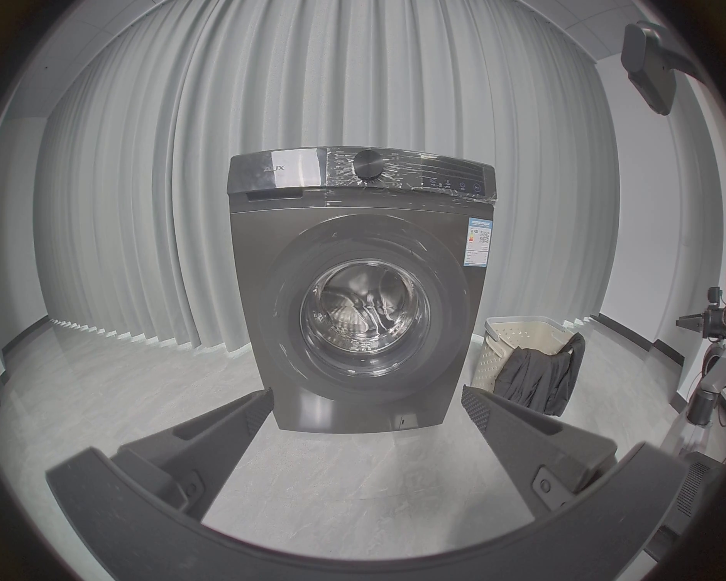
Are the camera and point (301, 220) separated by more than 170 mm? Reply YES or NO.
YES
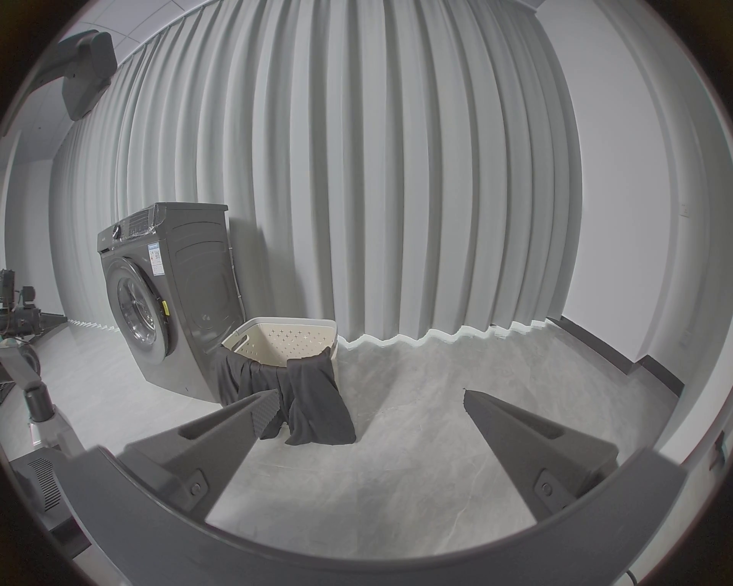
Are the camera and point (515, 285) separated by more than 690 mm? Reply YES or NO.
YES
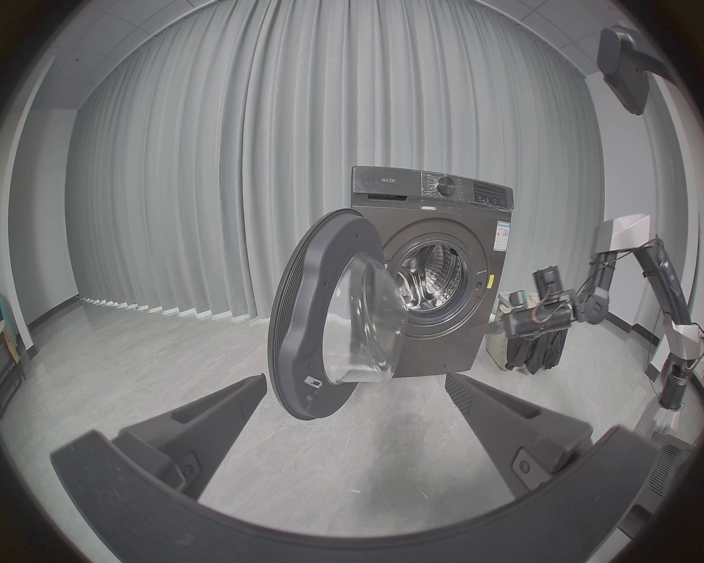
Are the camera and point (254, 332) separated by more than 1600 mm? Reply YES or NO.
NO
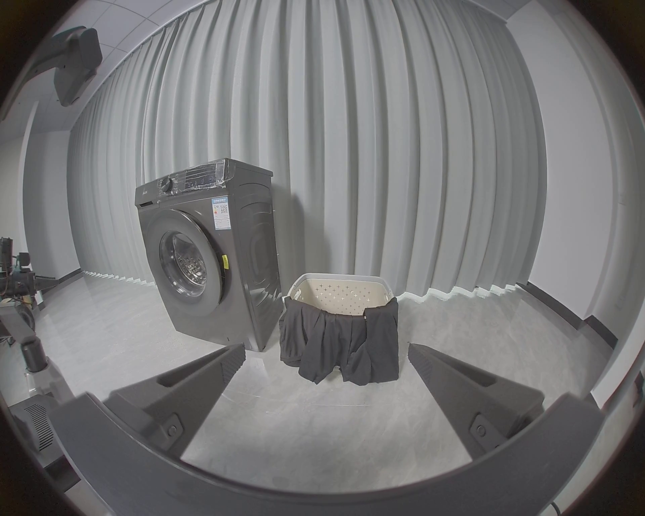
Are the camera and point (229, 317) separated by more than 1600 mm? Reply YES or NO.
NO
